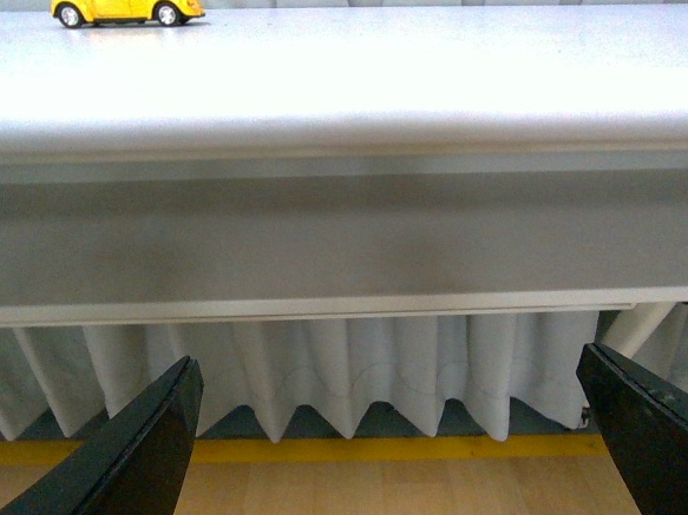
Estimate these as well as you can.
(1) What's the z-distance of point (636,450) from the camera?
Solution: 3.3in
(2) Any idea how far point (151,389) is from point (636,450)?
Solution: 3.5in
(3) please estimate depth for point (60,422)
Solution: 30.0in
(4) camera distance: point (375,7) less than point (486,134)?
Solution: Nope
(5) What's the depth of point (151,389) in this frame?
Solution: 3.4in
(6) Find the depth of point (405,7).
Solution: 21.7in
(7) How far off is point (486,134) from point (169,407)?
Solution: 7.1in
